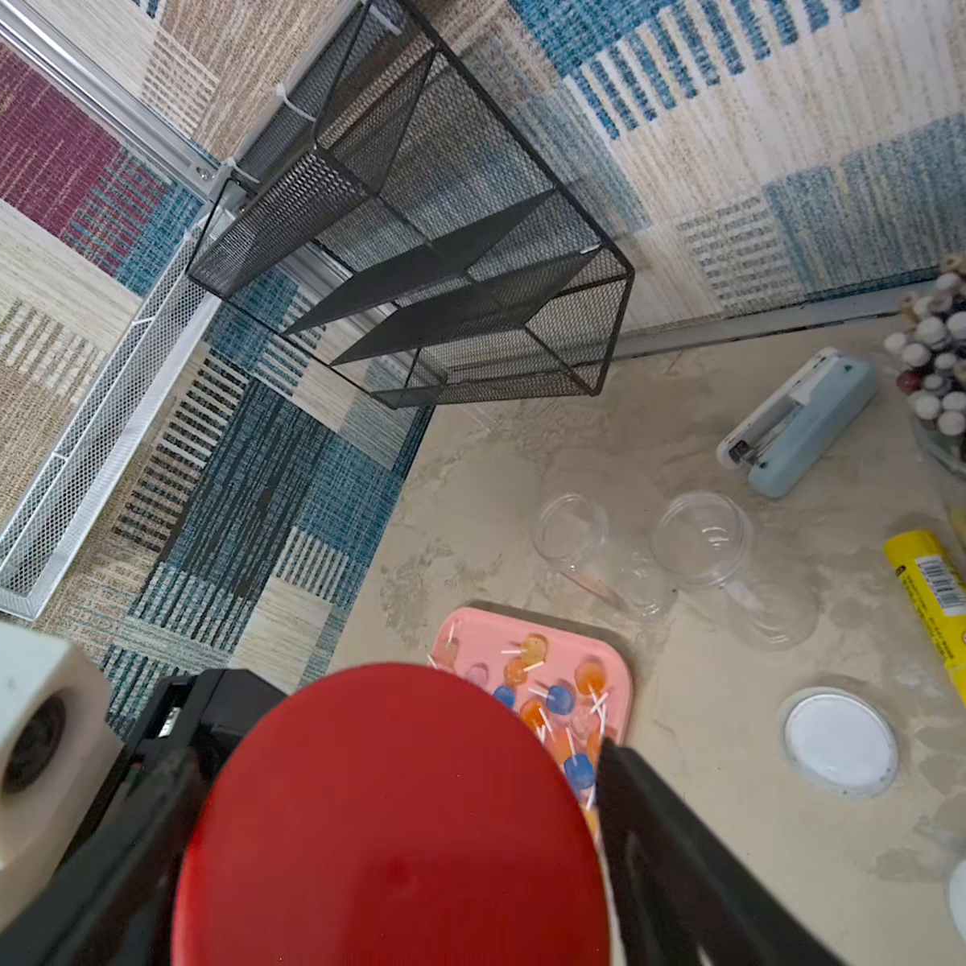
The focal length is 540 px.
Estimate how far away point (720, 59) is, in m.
0.351
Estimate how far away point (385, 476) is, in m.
0.859
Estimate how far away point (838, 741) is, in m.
0.314
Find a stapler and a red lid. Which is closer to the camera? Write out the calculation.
Stapler: pixel (790, 431), depth ~ 38.7 cm
Red lid: pixel (393, 836), depth ~ 8.3 cm
Comparison: 8.3 < 38.7
Answer: red lid
